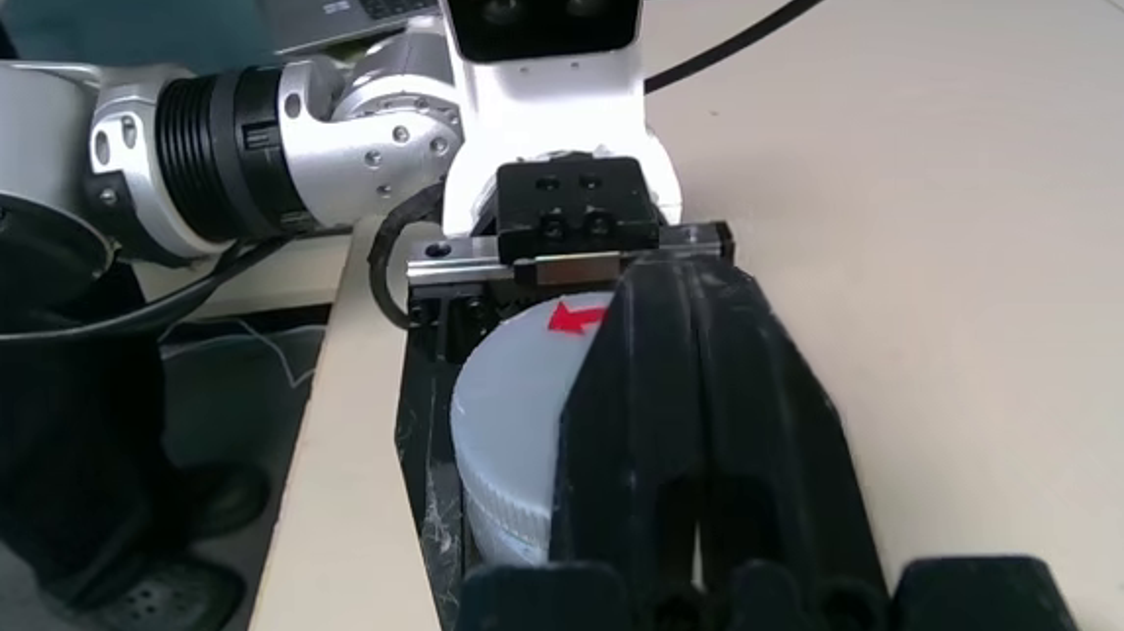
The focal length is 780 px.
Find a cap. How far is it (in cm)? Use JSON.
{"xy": [512, 422], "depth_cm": 11.9}
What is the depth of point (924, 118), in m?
0.54
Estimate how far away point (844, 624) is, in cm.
6.5
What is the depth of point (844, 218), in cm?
45.1
